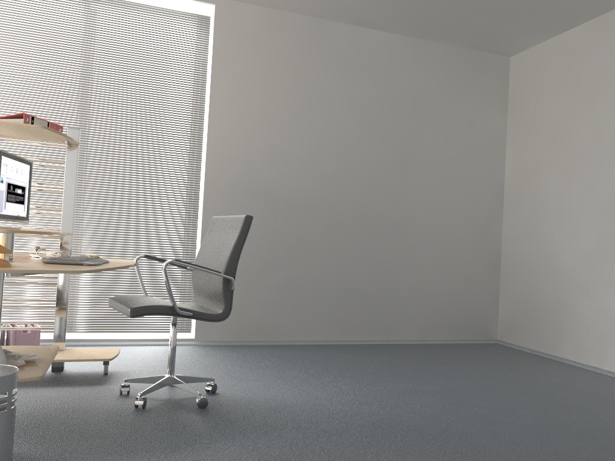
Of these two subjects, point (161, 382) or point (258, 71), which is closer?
point (161, 382)

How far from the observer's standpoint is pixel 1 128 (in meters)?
3.02

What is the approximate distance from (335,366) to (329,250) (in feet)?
4.10

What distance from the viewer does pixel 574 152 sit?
15.5ft

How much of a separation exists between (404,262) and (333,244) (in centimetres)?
76

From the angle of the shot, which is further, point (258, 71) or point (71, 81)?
point (258, 71)

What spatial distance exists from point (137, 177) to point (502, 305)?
378cm

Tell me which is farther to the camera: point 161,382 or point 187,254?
point 187,254

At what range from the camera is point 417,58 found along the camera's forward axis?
5241 millimetres

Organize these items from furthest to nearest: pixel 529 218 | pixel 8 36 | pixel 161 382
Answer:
pixel 529 218
pixel 8 36
pixel 161 382

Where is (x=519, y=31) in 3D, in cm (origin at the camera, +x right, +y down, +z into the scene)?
(197, -185, 495)

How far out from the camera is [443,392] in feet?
11.2

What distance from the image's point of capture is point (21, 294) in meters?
4.16

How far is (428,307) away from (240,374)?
235 centimetres

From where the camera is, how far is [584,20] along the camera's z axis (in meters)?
4.65

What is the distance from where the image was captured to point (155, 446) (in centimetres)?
227

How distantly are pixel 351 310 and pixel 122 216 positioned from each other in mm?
2208

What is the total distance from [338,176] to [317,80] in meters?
0.91

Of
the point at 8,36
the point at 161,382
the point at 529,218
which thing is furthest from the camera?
the point at 529,218

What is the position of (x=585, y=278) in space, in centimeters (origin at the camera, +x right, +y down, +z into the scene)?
(236, 41, 452)

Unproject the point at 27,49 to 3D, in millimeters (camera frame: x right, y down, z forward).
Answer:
(-2199, -1424, 4189)

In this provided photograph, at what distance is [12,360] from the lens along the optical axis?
237cm

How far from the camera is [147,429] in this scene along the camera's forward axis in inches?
97.2
